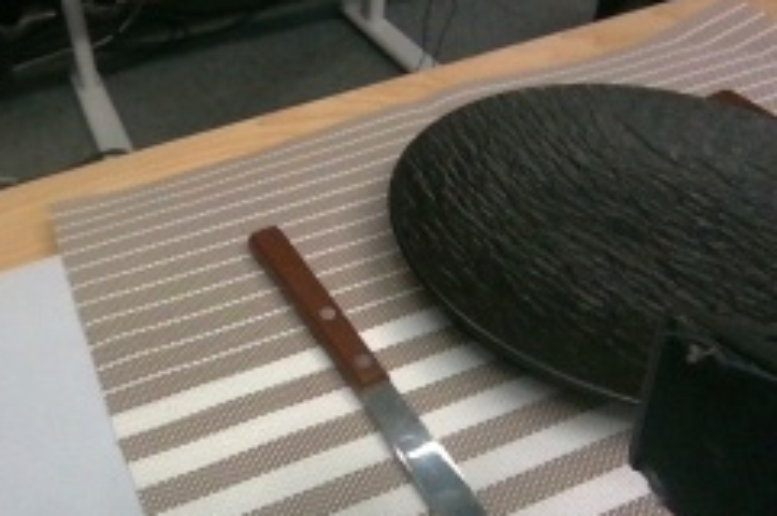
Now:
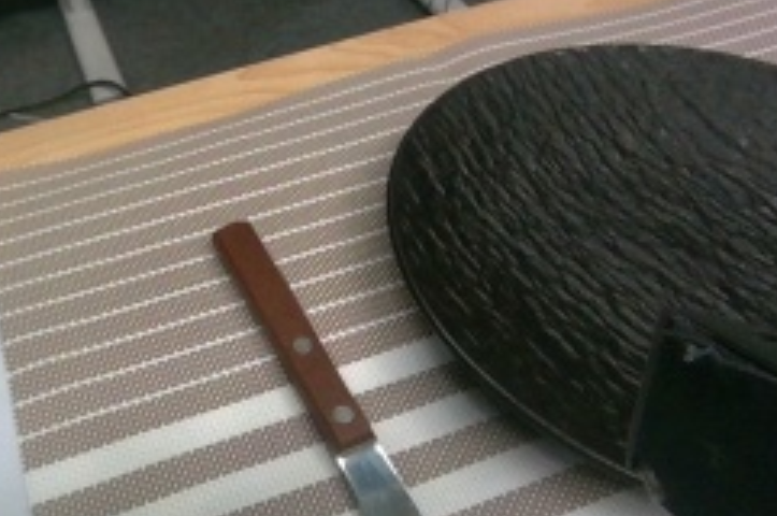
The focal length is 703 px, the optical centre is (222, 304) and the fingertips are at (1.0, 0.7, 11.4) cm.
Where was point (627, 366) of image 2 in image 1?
[584, 319]
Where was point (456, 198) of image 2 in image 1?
[444, 202]
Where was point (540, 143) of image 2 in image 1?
[509, 161]
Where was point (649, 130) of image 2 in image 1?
[598, 149]
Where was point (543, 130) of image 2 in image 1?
[512, 151]
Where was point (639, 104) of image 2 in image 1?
[589, 130]
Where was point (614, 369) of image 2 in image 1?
[574, 322]
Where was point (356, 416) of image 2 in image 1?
[373, 363]
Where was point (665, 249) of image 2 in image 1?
[613, 237]
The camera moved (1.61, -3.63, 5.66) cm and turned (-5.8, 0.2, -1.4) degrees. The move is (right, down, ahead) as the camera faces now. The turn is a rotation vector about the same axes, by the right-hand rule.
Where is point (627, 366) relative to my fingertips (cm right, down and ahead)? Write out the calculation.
Same point in image 1: (584, 319)
Lens distortion: small
Corrected for the turn = (584, 319) rotated by (5.8, -0.2, 1.4) degrees = (582, 257)
Parallax in y = 257 − 366 = -109 px
Pixels from centre = 257 − 304 = -47 px
Depth = (focal length × move down − pixels from centre × move ahead) / parallax = (703 × (-3.63) − (-47) × 5.66) / (-109) = (-2551.89 − (-266.02)) / (-109) = -2285.87 / (-109) = 21.0 cm
Right of the camera = (x − centre x) × depth / focal length = (627 − 222) × 21.0 / 703 = 12.1 cm
Down from the camera = (y − centre y) × depth / focal length = (366 − 304) × 21.0 / 703 = 1.9 cm
From the fingertips = (right, down, depth) − fingertips = (12.1, 1.9, 21.0) − (1.0, 0.7, 11.4) = (11.1, 1.2, 9.6) cm
Would the fingertips close on that exact spot? no
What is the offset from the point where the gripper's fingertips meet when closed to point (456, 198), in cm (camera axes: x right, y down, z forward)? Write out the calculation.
Same point in image 1: (444, 202)
Lens distortion: small
Corrected for the turn = (444, 202) rotated by (5.8, -0.2, 1.4) degrees = (449, 134)
Parallax in y = 134 − 198 = -64 px
Pixels from centre = 134 − 304 = -170 px
Depth = (focal length × move down − pixels from centre × move ahead) / parallax = (703 × (-3.63) − (-170) × 5.66) / (-64) = (-2551.89 − (-962.2)) / (-64) = -1589.69 / (-64) = 24.8 cm
Right of the camera = (x − centre x) × depth / focal length = (456 − 222) × 24.8 / 703 = 8.3 cm
Down from the camera = (y − centre y) × depth / focal length = (198 − 304) × 24.8 / 703 = -3.7 cm
From the fingertips = (right, down, depth) − fingertips = (8.3, -3.7, 24.8) − (1.0, 0.7, 11.4) = (7.3, -4.4, 13.4) cm
Would the fingertips close on that exact spot? no
